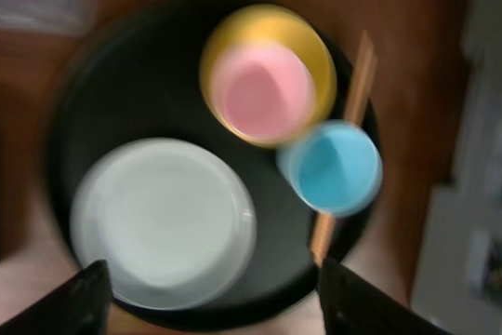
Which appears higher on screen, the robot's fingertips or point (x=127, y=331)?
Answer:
the robot's fingertips
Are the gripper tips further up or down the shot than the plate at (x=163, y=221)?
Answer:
down
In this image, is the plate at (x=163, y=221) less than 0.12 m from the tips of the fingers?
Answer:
no
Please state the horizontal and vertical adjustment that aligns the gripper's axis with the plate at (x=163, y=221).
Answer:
0.062 m left, 0.132 m down
